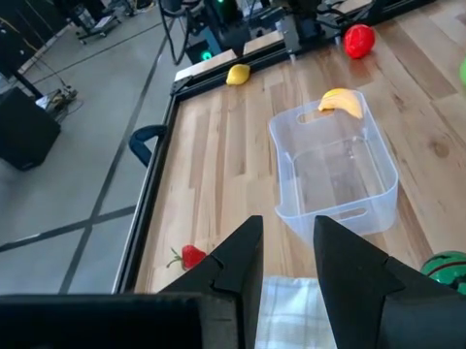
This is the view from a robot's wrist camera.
the red round fruit seen at (358, 40) width, estimated ... 5.8 centimeters.
the small yellow fruit seen at (238, 76)/the strawberry farther from lens ... The small yellow fruit.
